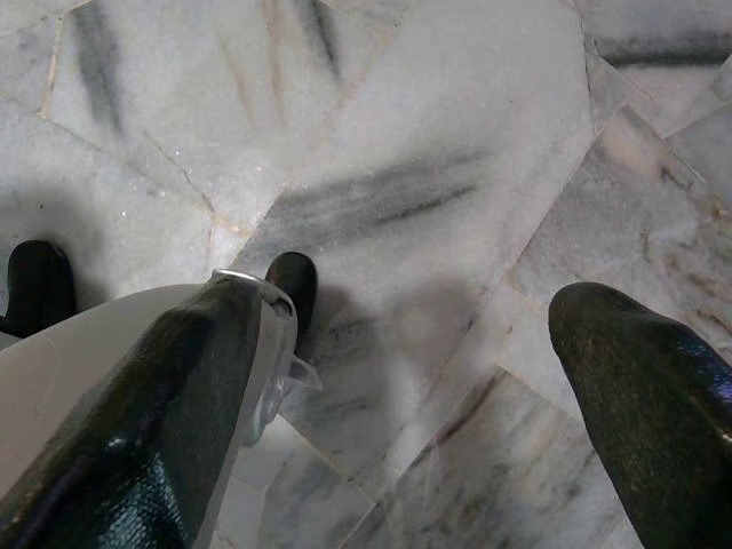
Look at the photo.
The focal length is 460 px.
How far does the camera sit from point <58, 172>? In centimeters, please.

59.5 centimeters from the camera.

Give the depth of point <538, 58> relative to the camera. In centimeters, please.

Maybe 64.1 centimeters.

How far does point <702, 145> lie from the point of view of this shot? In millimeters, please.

Maybe 679 millimeters.

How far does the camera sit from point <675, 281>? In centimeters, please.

It's roughly 69.1 centimeters from the lens.

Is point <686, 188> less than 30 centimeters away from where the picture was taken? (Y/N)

N.

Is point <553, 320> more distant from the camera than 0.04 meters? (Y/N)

Y.

